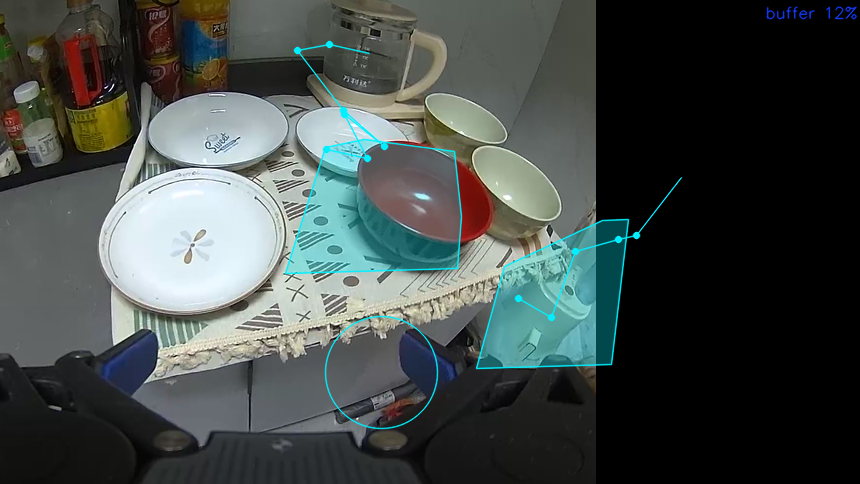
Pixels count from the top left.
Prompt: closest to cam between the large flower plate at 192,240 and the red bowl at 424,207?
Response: large flower plate

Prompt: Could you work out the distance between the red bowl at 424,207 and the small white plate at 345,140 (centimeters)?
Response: 17.8

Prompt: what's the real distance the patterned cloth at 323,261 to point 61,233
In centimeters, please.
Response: 32.9

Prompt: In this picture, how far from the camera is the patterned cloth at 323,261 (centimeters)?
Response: 41.0

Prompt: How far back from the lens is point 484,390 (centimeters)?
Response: 7.7

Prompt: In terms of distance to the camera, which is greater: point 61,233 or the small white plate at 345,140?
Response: small white plate at 345,140

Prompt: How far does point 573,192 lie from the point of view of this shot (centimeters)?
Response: 92.1

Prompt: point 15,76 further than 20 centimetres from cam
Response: yes

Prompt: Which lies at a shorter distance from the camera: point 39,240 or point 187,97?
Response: point 39,240

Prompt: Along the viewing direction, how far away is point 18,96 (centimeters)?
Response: 36.6

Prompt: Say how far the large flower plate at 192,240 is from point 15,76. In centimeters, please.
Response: 37.4

